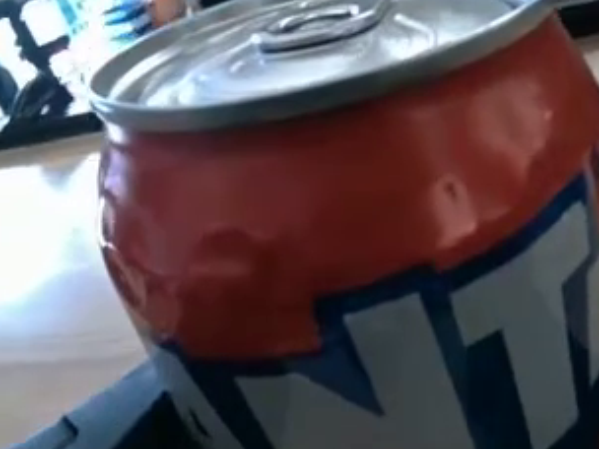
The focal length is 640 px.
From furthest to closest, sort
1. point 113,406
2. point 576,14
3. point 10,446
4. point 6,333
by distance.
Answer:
point 576,14 > point 6,333 > point 10,446 > point 113,406

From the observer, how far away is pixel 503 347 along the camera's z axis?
0.210ft

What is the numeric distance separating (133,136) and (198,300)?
18 mm

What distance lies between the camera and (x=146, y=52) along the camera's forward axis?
85 mm

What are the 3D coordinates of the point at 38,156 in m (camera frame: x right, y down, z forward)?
(-0.205, -0.053, 0.526)

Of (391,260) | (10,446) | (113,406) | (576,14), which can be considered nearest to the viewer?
(391,260)

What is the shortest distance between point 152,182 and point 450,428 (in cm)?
4.0

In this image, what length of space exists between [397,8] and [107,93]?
0.115 ft

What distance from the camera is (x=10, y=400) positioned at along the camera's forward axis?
260mm

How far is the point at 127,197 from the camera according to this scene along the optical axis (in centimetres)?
6.9

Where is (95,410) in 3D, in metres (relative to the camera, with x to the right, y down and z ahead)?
(-0.024, 0.022, 0.078)

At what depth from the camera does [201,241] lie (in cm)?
6.3

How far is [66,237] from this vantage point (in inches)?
14.76

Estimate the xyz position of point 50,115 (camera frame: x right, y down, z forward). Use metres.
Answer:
(-0.205, -0.090, 0.554)

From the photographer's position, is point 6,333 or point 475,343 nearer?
point 475,343

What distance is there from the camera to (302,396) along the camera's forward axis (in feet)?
0.213

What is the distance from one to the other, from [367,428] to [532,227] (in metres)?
0.027

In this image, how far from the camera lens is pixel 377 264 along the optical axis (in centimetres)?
5.8

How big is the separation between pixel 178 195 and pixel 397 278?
0.075 feet

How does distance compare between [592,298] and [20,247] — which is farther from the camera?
[20,247]

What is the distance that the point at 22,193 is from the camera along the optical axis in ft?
1.529

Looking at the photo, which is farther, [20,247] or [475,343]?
[20,247]
